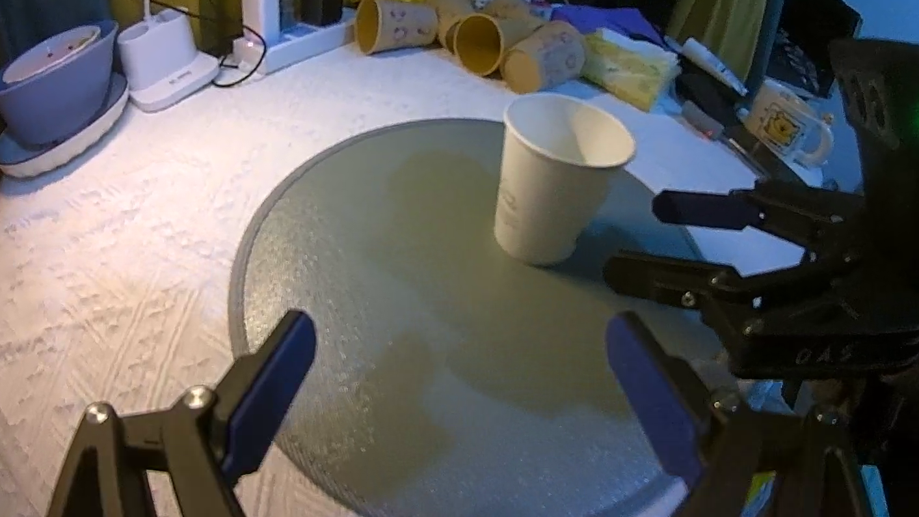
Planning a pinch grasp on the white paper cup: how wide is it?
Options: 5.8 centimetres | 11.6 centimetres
5.8 centimetres
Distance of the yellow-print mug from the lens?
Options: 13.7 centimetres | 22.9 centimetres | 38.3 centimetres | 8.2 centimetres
38.3 centimetres
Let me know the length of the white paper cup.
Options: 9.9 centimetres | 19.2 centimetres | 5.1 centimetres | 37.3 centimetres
9.9 centimetres
